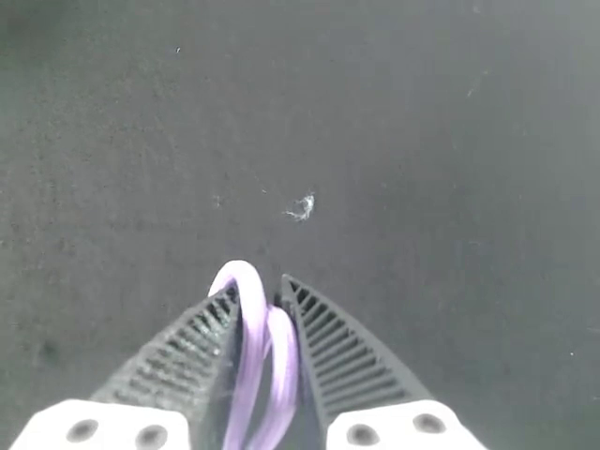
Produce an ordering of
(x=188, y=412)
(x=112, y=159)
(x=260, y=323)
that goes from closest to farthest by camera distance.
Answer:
(x=188, y=412) → (x=260, y=323) → (x=112, y=159)

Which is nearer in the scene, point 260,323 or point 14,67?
point 260,323

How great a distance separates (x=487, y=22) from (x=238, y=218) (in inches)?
8.65

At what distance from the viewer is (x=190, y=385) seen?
0.087 metres

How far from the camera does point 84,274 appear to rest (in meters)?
0.243

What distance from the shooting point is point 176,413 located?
7.7 centimetres

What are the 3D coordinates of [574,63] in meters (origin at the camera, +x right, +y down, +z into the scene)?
(0.193, -0.109, 0.293)

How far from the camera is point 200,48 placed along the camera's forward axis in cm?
27.3

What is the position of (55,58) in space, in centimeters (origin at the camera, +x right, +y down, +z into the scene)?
(-14.8, -10.1, 26.4)

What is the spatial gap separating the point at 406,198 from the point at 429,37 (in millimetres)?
115

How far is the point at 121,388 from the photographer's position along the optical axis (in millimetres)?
84

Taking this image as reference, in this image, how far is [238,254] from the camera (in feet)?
0.819

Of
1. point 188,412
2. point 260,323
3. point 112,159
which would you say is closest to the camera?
point 188,412

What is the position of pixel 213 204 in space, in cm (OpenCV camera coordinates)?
(-4.8, -1.0, 25.4)

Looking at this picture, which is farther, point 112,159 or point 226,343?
point 112,159

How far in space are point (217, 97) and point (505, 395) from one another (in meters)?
0.252

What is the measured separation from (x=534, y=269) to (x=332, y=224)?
13.0 cm

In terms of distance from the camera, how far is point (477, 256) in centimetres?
26.7

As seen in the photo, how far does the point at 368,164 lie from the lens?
0.273 m

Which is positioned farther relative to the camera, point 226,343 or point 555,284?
point 555,284

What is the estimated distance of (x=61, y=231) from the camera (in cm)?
24.7

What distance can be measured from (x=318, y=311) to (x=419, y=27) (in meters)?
0.247

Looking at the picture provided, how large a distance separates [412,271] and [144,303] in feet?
0.525
